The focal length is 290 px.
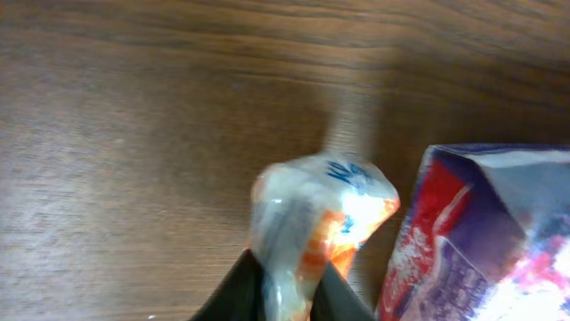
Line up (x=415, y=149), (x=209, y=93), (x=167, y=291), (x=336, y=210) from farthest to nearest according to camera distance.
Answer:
(x=167, y=291) > (x=415, y=149) > (x=209, y=93) > (x=336, y=210)

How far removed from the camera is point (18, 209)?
0.122m

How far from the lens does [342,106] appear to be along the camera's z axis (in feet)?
0.384

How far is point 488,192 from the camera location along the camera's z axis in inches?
3.73

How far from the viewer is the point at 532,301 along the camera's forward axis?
3.64 inches

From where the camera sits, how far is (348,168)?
4.07 inches

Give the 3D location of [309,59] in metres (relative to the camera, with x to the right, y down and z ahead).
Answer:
(0.009, -0.038, 0.107)

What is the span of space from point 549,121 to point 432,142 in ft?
0.182

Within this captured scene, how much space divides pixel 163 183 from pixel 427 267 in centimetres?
11.6

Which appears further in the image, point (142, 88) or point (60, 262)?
point (60, 262)

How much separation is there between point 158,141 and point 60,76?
0.039 meters

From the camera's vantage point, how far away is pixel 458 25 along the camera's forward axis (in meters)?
0.107

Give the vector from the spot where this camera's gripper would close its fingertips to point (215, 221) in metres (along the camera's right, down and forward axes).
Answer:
(-0.032, -0.005, 0.041)

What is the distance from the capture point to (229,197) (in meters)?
0.131

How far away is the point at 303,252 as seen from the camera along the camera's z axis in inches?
3.15

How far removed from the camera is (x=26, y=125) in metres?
0.107

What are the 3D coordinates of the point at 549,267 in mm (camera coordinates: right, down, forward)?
(80, 32, 87)

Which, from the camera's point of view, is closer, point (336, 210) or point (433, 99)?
point (336, 210)

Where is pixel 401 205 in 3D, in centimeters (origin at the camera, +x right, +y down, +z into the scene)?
(5.7, 2.2, 14.3)

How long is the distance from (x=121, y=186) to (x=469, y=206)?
5.37 inches

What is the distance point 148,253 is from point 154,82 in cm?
8.4

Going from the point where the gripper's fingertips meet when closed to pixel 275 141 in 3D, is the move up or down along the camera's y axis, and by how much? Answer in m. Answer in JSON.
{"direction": "up", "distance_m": 0.042}

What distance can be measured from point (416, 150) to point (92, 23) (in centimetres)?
13.4

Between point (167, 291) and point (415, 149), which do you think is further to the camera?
point (167, 291)

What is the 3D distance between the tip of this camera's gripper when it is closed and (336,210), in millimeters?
26

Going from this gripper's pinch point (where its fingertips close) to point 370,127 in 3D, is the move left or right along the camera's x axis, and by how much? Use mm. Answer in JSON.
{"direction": "right", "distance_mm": 37}

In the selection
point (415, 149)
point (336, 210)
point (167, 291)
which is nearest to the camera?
point (336, 210)
